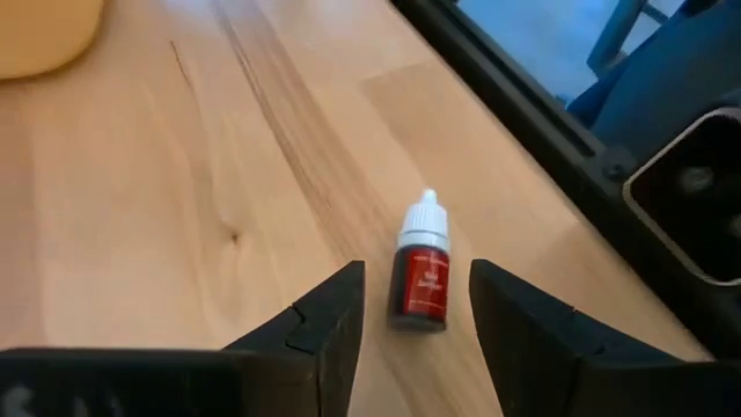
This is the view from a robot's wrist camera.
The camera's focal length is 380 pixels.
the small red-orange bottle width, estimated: 2 centimetres.
